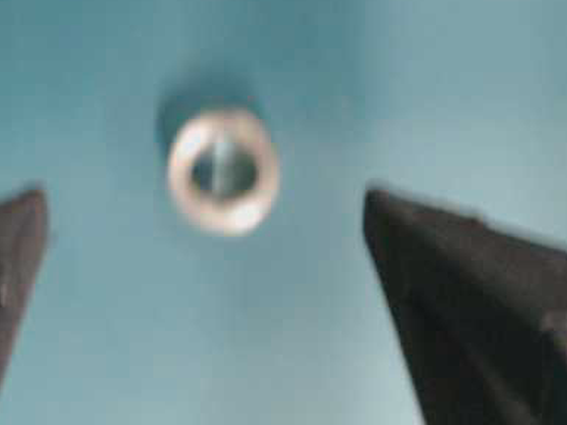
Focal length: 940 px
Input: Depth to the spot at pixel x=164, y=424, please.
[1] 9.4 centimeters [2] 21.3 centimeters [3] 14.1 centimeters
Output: [2]
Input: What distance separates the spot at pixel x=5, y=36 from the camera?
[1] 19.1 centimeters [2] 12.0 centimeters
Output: [1]
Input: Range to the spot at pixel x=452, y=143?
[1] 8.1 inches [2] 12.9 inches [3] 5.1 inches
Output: [1]
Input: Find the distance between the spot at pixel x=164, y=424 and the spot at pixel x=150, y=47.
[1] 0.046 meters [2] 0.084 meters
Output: [2]
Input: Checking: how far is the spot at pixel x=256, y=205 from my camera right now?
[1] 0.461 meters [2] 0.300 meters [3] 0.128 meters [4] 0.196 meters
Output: [4]
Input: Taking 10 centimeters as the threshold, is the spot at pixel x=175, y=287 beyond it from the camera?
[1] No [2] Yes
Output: [2]
